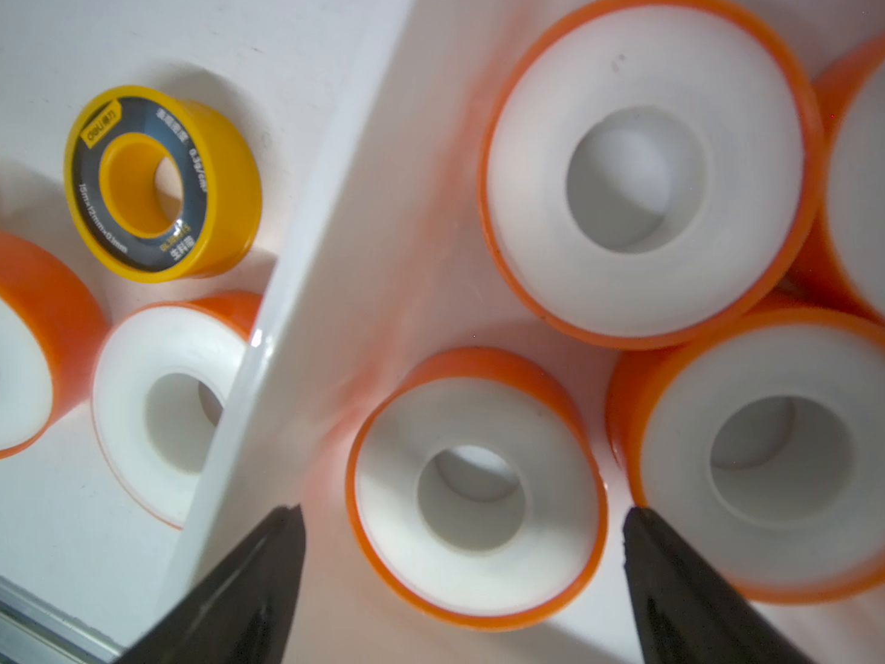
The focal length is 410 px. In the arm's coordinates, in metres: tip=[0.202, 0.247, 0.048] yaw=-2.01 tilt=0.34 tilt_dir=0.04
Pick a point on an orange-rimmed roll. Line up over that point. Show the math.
Orange-rimmed roll: pixel (476, 504)
Where the gripper would land: (476, 443)
Offset right in the image ≈ 0.001 m
Offset up in the image ≈ -0.016 m
Image right, in the arm's axes = (cos(yaw), sin(yaw)) = (cos(-2.01), sin(-2.01)) = (-0.425, -0.905)
Image up, in the arm's axes = (-sin(yaw), cos(yaw)) = (0.905, -0.425)
Move = offset right × image right + offset up × image up = 0.001 × (-0.425, -0.905) + (-0.016) × (0.905, -0.425) = (-0.015, 0.006) m
Target = tip + move = (0.202, 0.247) + (-0.015, 0.006) = (0.187, 0.253) m
Distance to move = √((-0.015)² + 0.006²) = 0.016 m
Lined up already (within 0.02 m)? 0.016 < 0.02, so yes
